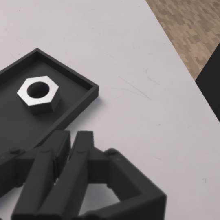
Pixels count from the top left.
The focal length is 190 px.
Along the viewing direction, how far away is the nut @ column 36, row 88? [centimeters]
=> roughly 15.2 cm
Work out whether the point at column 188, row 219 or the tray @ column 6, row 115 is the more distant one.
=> the tray @ column 6, row 115
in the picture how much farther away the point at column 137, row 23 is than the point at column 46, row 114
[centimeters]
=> roughly 8.4 cm
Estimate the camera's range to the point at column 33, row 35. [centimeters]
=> roughly 20.3 cm
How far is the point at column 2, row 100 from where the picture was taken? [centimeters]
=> roughly 15.1 cm
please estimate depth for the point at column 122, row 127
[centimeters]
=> roughly 15.0 cm
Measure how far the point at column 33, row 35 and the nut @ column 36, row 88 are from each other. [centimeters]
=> roughly 8.4 cm
